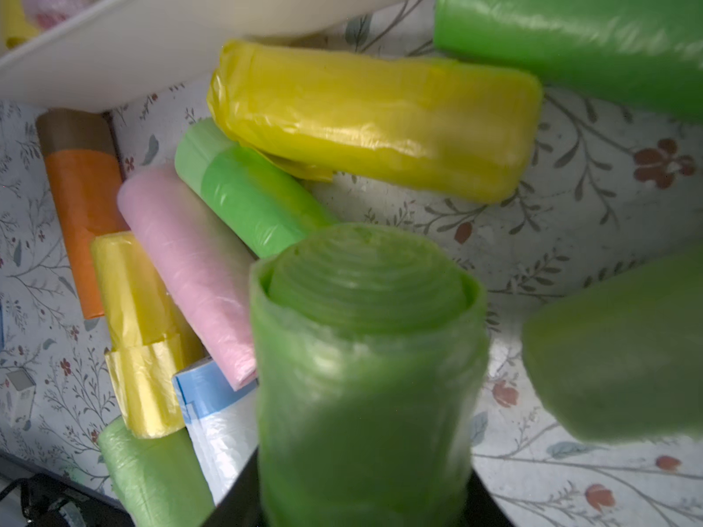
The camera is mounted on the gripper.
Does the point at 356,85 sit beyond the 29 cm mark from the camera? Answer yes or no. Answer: no
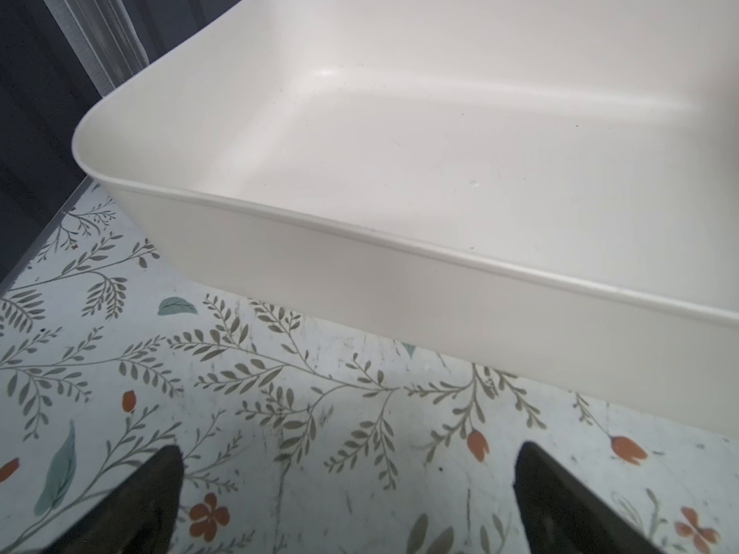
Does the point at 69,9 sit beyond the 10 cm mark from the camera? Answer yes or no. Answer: yes
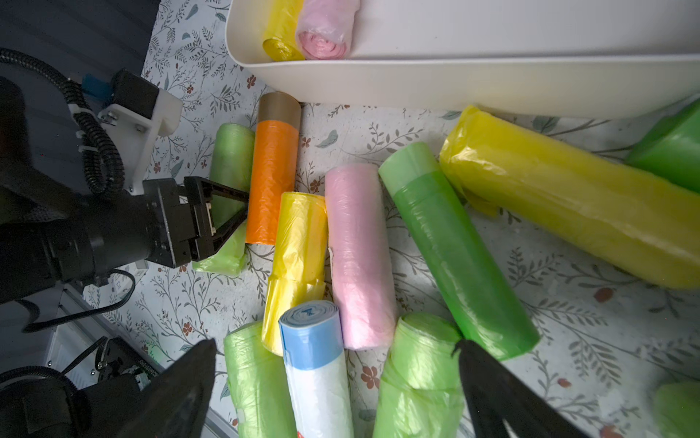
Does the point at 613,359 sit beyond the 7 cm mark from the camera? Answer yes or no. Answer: yes
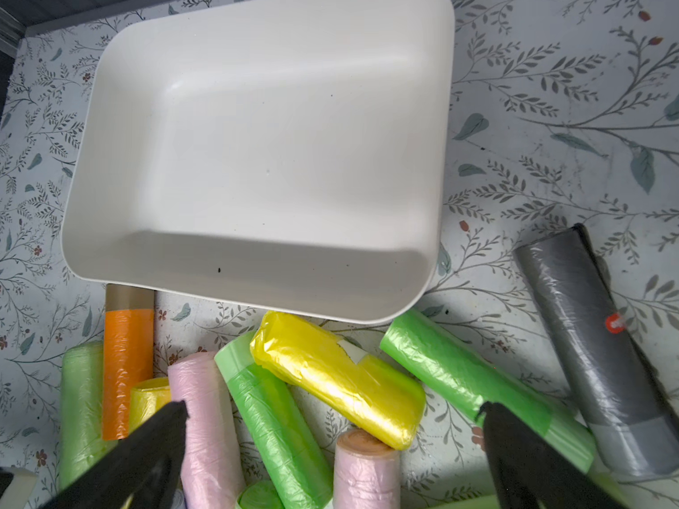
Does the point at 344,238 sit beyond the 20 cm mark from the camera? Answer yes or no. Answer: yes
